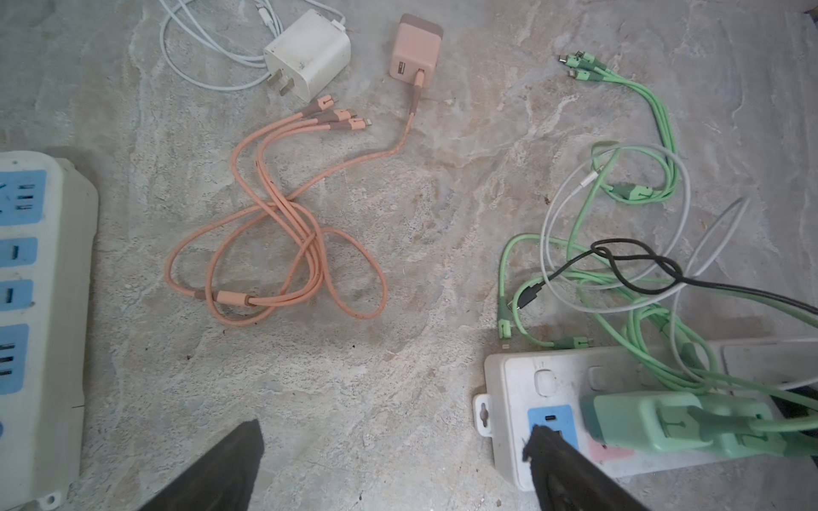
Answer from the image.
Identify whether the white power strip @ x=504, y=376 is left or right of the gripper in the image.
right
